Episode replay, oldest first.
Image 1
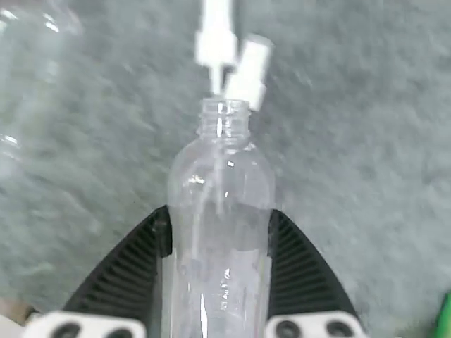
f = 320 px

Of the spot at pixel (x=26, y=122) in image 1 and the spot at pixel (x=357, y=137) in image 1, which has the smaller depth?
spot at pixel (x=26, y=122) in image 1

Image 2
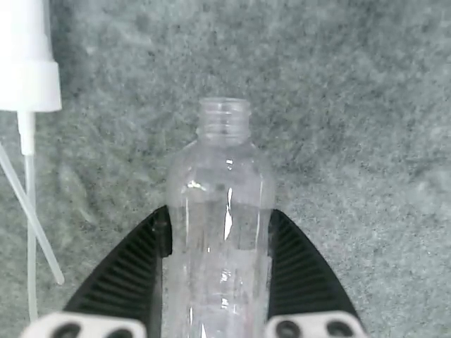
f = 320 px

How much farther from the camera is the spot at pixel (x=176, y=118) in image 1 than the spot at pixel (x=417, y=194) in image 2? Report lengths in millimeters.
57

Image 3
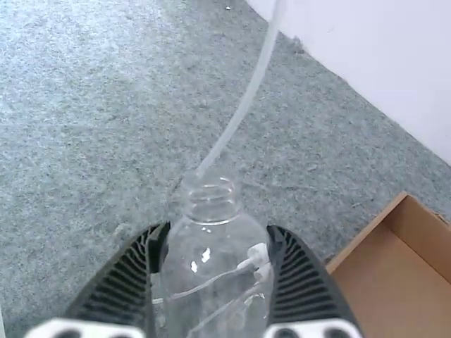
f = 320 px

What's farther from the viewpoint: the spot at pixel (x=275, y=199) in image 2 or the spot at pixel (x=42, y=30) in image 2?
spot at pixel (x=275, y=199) in image 2

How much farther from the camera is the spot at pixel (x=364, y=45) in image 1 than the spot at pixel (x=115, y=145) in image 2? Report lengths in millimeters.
78

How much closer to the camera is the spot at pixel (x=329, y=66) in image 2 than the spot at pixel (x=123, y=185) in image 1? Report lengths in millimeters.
84

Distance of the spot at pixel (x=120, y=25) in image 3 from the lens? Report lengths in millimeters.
433

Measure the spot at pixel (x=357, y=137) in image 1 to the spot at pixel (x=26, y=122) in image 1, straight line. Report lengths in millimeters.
218

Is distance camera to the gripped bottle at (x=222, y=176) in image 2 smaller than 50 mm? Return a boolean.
false

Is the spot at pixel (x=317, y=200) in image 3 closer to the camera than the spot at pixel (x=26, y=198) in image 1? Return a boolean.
false

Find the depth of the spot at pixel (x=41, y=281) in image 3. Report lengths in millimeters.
240

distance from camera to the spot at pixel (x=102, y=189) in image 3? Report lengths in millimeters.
289

